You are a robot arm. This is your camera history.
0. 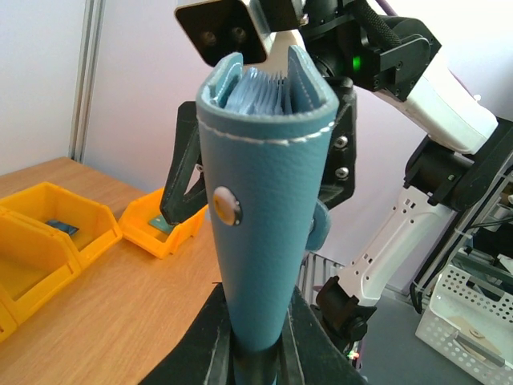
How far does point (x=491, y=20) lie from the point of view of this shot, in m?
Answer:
0.602
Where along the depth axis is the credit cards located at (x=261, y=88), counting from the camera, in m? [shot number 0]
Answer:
0.065
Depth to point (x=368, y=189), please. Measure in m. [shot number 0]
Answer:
0.772
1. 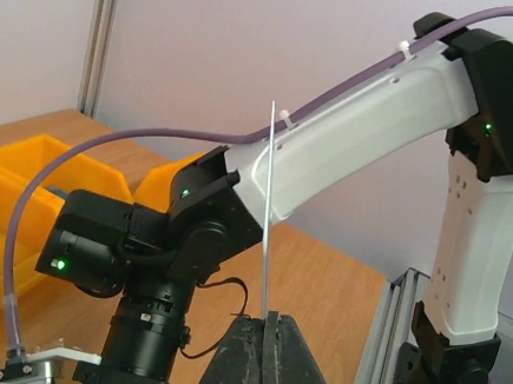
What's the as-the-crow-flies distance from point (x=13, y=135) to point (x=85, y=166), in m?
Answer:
0.231
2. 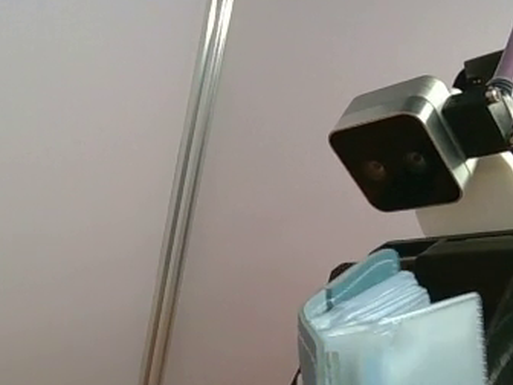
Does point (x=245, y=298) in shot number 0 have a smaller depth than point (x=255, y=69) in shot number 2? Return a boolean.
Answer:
true
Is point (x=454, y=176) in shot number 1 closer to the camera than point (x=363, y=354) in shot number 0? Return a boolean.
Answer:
true
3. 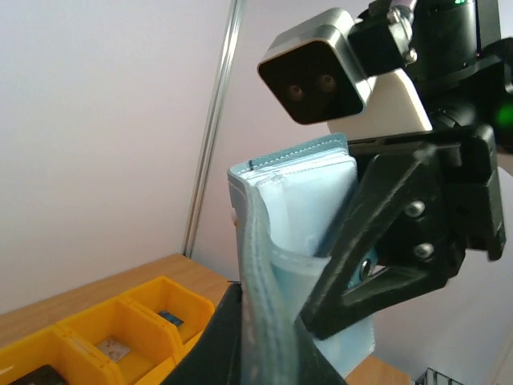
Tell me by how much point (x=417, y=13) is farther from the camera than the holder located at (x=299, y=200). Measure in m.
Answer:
0.053
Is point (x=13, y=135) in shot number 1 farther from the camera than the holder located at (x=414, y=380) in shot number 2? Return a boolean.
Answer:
true
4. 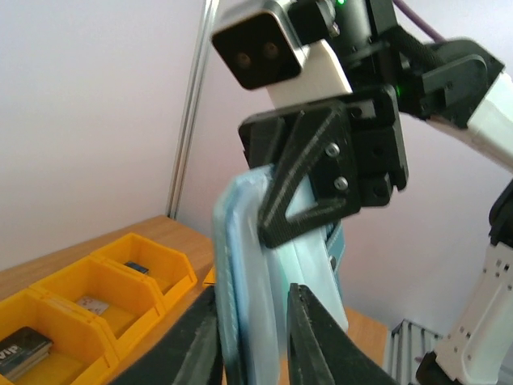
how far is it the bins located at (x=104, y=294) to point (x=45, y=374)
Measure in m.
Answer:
0.163
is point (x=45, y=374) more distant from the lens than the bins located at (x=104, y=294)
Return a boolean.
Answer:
false
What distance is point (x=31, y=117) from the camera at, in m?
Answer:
0.552
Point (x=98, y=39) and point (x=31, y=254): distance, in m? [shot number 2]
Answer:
0.276
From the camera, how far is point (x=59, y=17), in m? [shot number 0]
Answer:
0.682
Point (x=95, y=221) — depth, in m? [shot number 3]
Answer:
0.708
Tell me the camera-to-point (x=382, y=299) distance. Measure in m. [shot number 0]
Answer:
0.786
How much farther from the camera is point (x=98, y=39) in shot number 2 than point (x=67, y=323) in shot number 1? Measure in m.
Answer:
0.276
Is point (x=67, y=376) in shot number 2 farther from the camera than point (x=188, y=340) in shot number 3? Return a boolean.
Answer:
true
